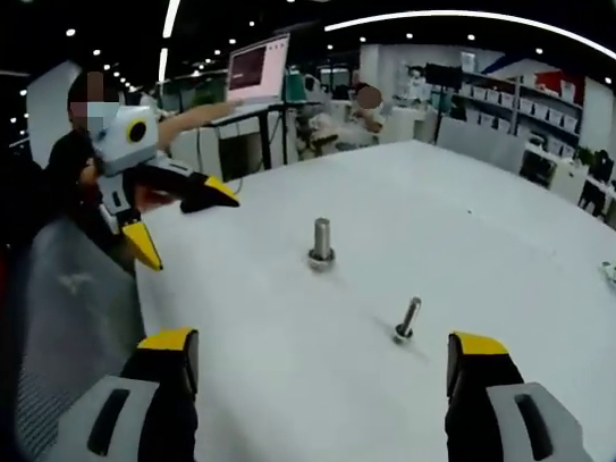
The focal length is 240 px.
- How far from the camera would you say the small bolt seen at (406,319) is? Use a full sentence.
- The camera sees the small bolt seen at (406,319) at a depth of 20.1cm.
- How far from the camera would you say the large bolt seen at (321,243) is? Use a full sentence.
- The camera sees the large bolt seen at (321,243) at a depth of 29.3cm.
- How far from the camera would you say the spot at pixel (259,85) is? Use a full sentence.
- The camera sees the spot at pixel (259,85) at a depth of 70.9cm.
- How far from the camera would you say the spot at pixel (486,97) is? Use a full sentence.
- The camera sees the spot at pixel (486,97) at a depth of 297.4cm.
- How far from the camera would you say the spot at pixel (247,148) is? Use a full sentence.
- The camera sees the spot at pixel (247,148) at a depth of 210.3cm.
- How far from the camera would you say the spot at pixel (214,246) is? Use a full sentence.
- The camera sees the spot at pixel (214,246) at a depth of 36.2cm.
